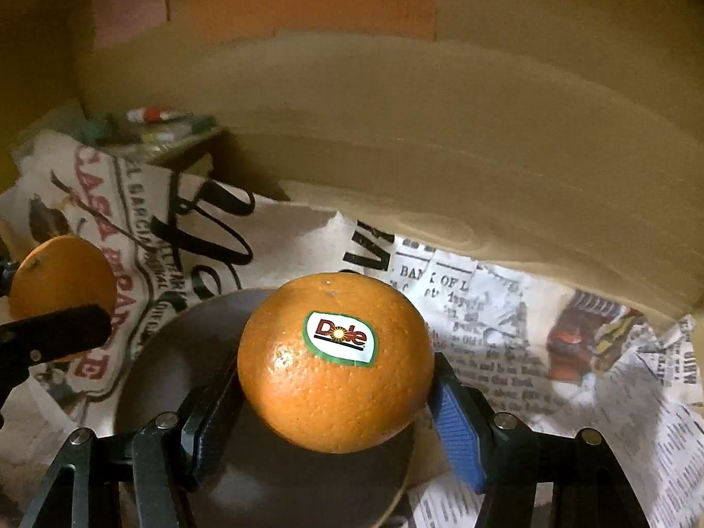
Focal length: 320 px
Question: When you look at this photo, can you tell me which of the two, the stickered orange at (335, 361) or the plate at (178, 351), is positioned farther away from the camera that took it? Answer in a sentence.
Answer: Between the stickered orange at (335, 361) and the plate at (178, 351), the more distant from the lens is the plate.

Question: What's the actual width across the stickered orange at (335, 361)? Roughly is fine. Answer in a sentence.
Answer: From the image, the width of the stickered orange at (335, 361) is estimated at 6 centimeters.

